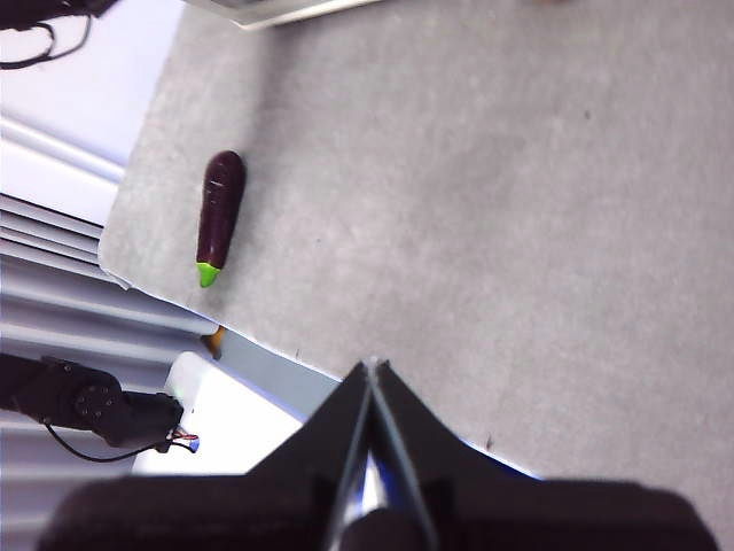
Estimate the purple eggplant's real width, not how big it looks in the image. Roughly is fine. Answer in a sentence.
Side to side, the width of the purple eggplant is about 41 millimeters.
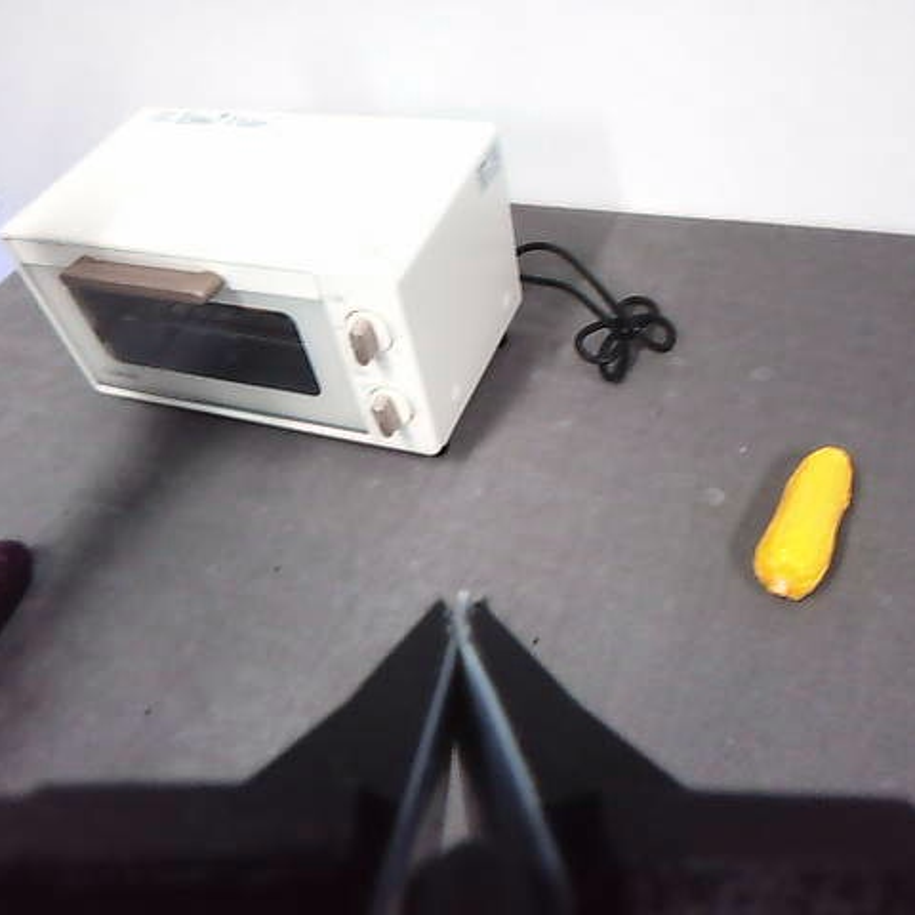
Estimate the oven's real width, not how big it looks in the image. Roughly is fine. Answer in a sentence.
Side to side, the width of the oven is about 267 millimeters.
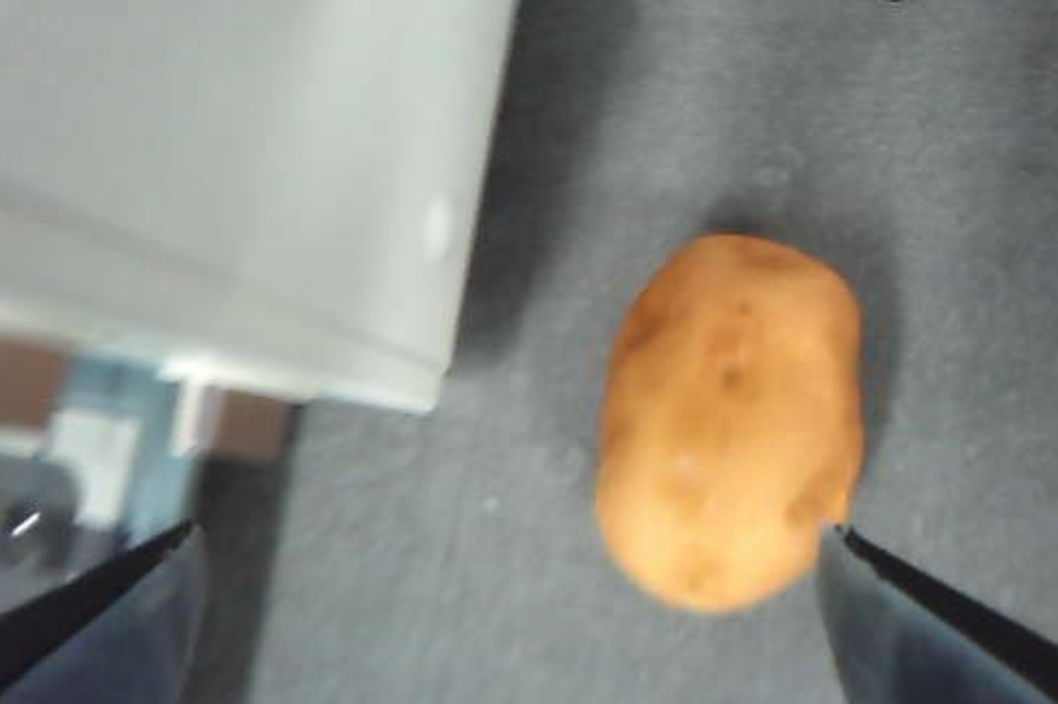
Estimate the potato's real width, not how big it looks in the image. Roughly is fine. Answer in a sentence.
Side to side, the width of the potato is about 63 millimeters.
